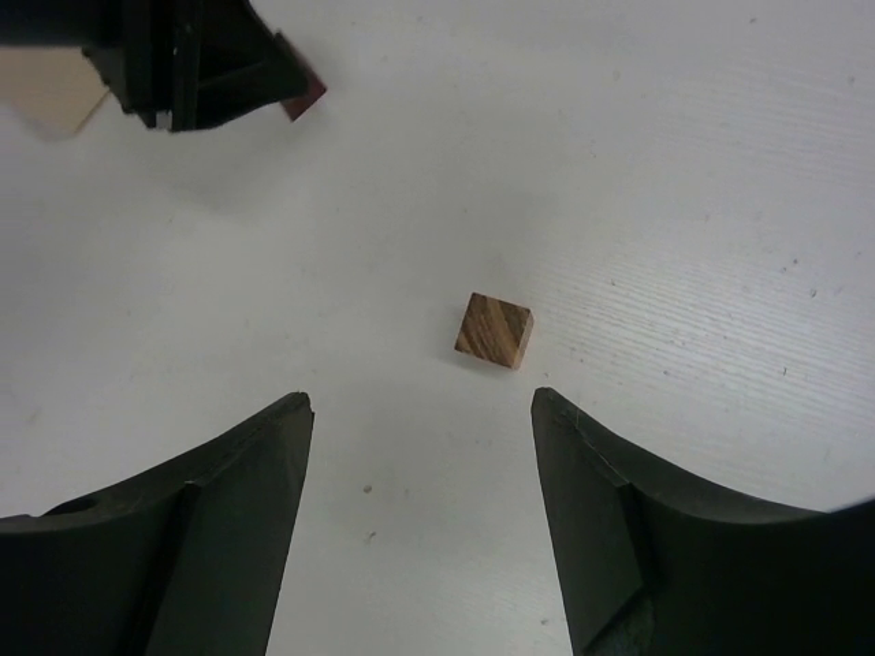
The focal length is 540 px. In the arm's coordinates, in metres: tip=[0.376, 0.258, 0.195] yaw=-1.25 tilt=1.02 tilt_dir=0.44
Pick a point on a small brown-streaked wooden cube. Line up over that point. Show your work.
Small brown-streaked wooden cube: at (496, 327)
Where the gripper would land: (487, 404)
Error right in the picture: about 0.012 m
Error up in the picture: about 0.035 m
Picture right, in the arm's axes = (cos(yaw), sin(yaw)) = (cos(-1.25), sin(-1.25)) = (0.315, -0.949)
Picture up, in the arm's axes = (-sin(yaw), cos(yaw)) = (0.949, 0.315)
Move = error right * picture right + error up * picture up = 0.012 * (0.315, -0.949) + 0.035 * (0.949, 0.315) = (0.037, 0.000) m
Goal = tip + move = (0.376, 0.258) + (0.037, 0.000) = (0.413, 0.258) m
Length of the move = sqrt(0.037^2 + 0.000^2) = 0.037 m
Lined up to begin with (within 0.02 m)? 0.037 >= 0.02, so no
